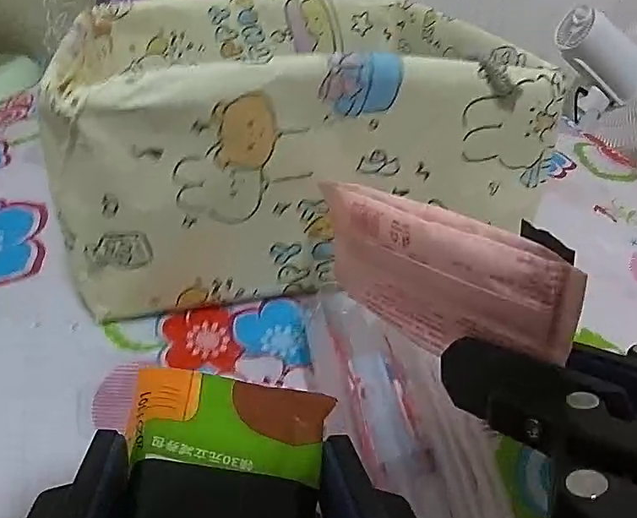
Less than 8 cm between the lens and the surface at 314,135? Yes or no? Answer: No
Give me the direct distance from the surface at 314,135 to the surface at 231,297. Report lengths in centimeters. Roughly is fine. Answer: About 7 cm
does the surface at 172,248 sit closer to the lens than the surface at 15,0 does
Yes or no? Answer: Yes
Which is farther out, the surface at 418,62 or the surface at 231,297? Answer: The surface at 231,297
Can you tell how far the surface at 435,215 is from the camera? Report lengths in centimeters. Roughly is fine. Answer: About 13 cm
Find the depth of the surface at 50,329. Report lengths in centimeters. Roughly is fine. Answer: About 19 cm
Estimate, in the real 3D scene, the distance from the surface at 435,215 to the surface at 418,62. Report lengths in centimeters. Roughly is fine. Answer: About 6 cm
